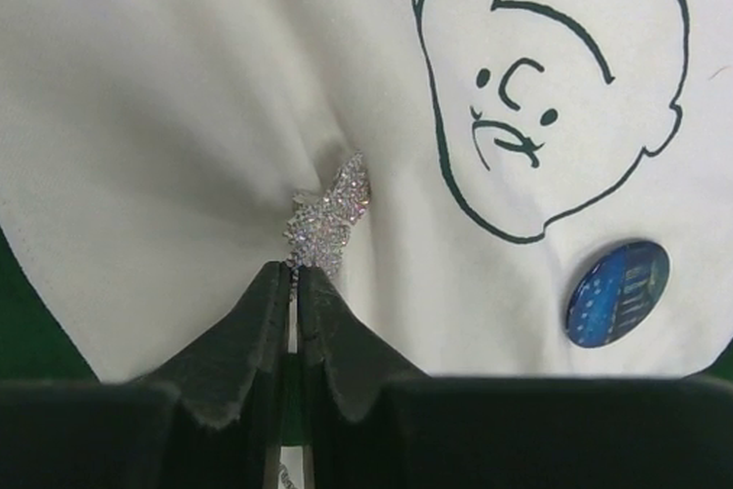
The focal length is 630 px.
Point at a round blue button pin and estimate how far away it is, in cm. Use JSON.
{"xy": [617, 293], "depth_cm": 21.3}
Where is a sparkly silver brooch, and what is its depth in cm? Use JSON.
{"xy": [328, 212], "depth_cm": 16.2}
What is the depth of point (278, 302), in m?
0.111
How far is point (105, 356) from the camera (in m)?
0.173
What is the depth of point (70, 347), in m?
0.170
